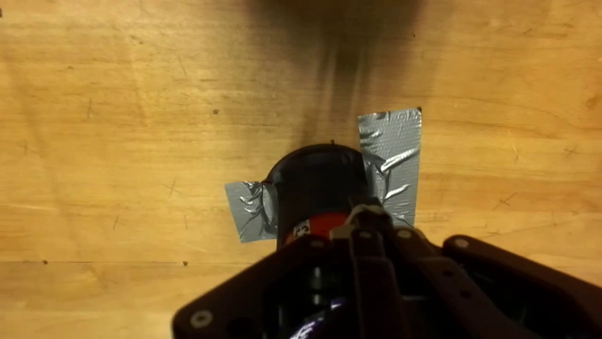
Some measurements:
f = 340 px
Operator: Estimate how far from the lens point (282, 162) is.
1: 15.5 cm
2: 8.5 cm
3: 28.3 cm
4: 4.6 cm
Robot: 3
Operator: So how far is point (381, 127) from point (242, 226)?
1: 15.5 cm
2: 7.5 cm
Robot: 1
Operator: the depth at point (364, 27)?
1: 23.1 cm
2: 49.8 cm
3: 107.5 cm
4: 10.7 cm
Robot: 1
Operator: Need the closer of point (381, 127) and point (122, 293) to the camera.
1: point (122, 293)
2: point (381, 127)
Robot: 2
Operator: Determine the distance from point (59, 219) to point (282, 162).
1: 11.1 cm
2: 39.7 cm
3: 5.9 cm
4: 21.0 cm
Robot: 4
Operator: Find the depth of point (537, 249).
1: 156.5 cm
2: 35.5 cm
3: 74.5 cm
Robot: 2
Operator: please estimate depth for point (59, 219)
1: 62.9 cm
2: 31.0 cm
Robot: 2
